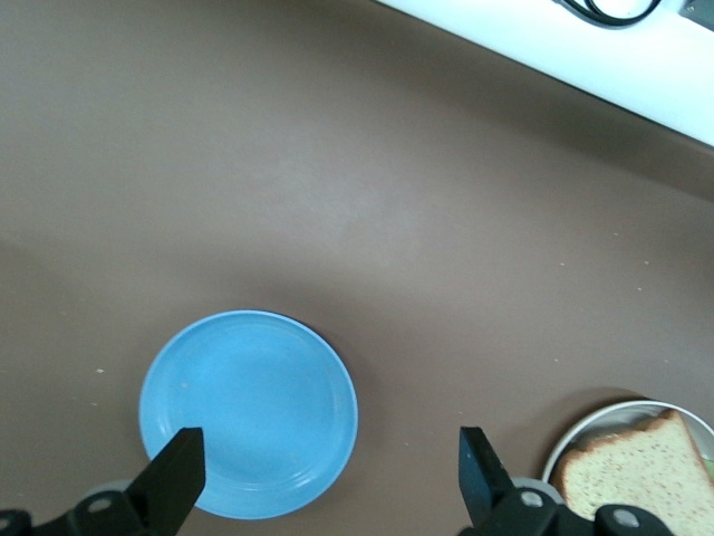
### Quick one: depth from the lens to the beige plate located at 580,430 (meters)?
It's 0.431 m away.

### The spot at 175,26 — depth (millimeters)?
It's about 392 mm away.

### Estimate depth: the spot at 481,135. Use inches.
The spot at 481,135 sits about 16.4 in away.

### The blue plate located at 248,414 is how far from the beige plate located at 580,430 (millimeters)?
It comes to 331 mm.

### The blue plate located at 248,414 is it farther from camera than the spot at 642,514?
yes

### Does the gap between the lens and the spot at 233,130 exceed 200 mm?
yes

